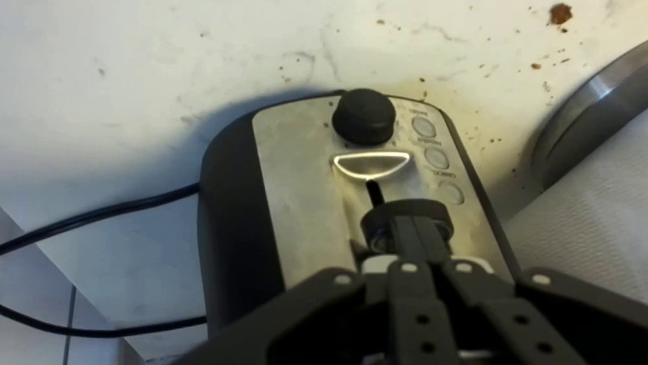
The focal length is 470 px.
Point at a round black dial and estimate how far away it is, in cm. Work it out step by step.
Pixel: (365, 117)
Edges: (336, 107), (393, 128)
Span in the image = √((393 - 336)² + (128 - 107)²) = 61 px
True span ≈ 2.8 cm
Depth = focal length × true span / span in the image = 470 × 2.8 / 61 = 21.6 cm
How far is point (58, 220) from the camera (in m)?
0.294
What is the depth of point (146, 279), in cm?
36.9
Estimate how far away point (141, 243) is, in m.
0.330
